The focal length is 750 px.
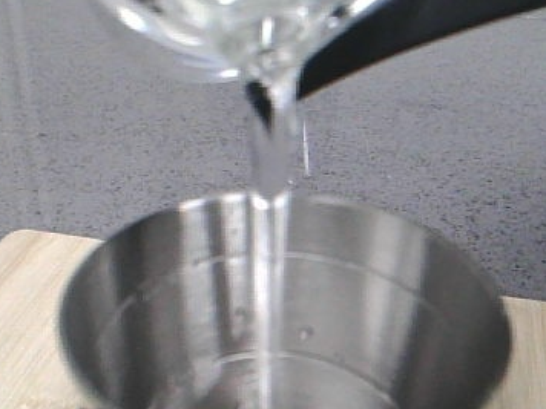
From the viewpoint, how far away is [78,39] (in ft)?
2.112

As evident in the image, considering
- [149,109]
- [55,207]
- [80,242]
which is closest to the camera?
[80,242]

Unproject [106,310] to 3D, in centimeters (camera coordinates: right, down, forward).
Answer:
(-2.0, 1.3, 9.0)

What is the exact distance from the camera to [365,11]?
11.9 centimetres

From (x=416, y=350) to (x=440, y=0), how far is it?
1.83 inches

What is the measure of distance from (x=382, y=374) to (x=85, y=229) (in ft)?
1.009

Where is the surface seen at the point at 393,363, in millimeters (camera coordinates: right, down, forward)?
(16, 21, 102)

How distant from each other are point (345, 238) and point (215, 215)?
0.018 metres

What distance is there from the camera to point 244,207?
0.099m

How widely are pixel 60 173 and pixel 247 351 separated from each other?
35.7cm

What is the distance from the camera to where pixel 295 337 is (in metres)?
0.107

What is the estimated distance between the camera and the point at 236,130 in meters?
0.494

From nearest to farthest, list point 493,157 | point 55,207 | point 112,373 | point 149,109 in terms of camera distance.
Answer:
1. point 112,373
2. point 55,207
3. point 493,157
4. point 149,109

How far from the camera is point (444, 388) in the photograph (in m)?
0.092

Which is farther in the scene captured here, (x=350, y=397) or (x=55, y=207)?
(x=55, y=207)

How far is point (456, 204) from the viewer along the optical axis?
1.371ft

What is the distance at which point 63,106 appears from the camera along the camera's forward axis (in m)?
0.523

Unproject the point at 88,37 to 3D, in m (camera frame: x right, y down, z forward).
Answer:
(-0.159, -0.144, 0.648)

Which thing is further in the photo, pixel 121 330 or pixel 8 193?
pixel 8 193

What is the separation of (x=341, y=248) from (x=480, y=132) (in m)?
0.422

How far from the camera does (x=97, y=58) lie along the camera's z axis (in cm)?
60.2

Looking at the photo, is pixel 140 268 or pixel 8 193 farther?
pixel 8 193
